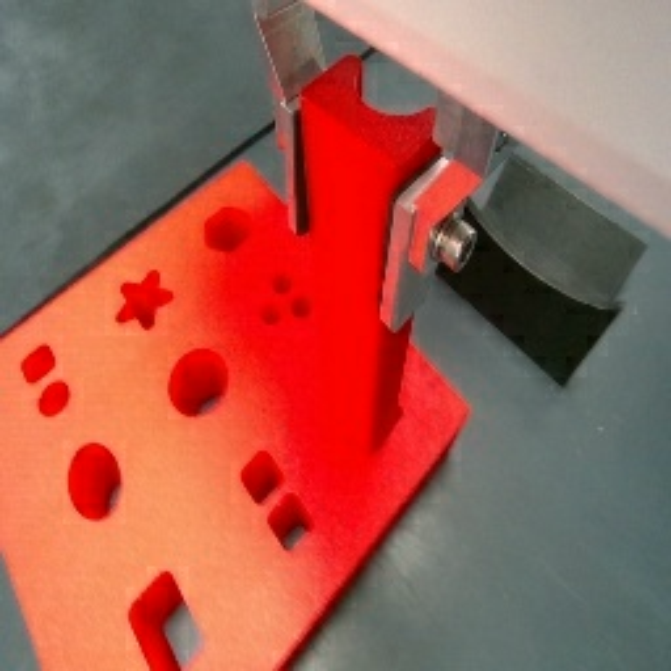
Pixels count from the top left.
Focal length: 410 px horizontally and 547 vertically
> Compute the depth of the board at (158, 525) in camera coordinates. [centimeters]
About 21.6 cm from the camera.
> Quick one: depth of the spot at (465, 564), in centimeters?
That's 25.4 cm.
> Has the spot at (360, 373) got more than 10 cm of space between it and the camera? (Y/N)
Y
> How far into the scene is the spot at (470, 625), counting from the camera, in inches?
Around 9.5 in.
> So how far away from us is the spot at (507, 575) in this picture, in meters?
Approximately 0.251 m.
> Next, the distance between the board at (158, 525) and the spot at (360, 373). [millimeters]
My estimate is 125 mm.
